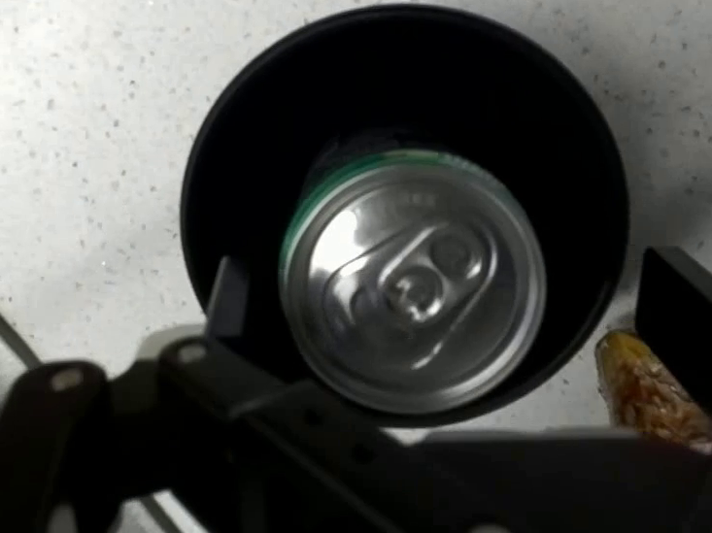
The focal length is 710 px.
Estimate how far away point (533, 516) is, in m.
0.083
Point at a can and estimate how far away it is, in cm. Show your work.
Position in the image: (410, 253)
Endpoints: (367, 155), (457, 406)
Size in the image = sqrt((457 - 367)^2 + (406 - 155)^2) = 267 px
Physical size ≈ 6.2 cm
Distance from the camera = focal length * physical size / size in the image = 710 * 6.2 / 267 = 16.5 cm
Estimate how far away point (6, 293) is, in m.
0.278
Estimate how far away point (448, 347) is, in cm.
16.1
